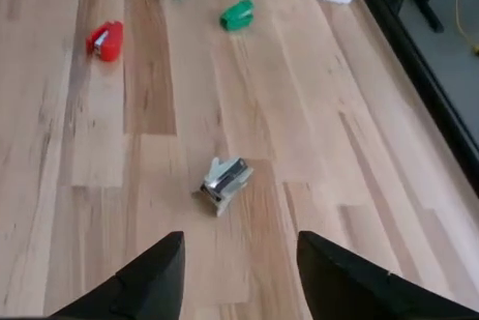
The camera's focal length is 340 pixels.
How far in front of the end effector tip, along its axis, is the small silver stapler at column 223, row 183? Approx. 5.2 in.
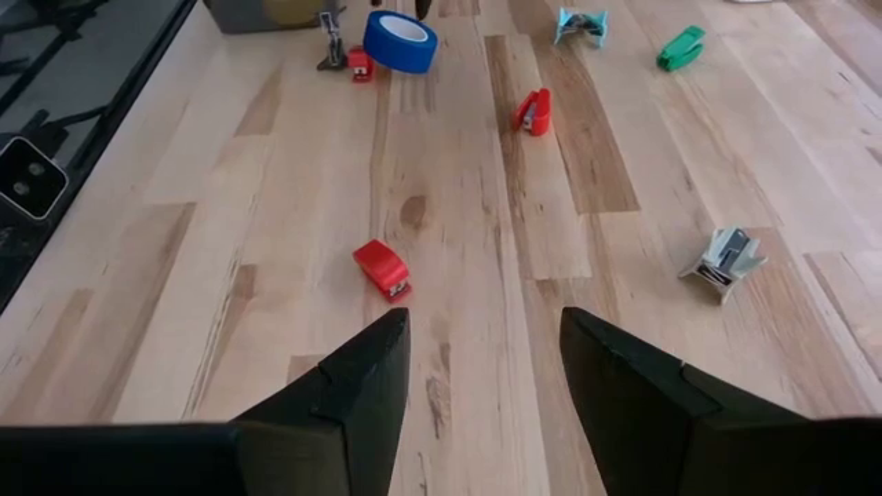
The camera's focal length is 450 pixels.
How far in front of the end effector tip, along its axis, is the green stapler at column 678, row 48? Approx. 12.6 in.
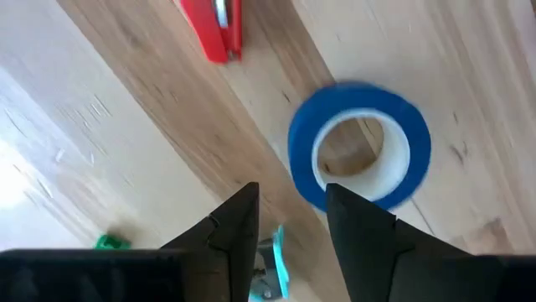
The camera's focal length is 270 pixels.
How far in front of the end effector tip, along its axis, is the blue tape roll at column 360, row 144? Approx. 1.5 in.
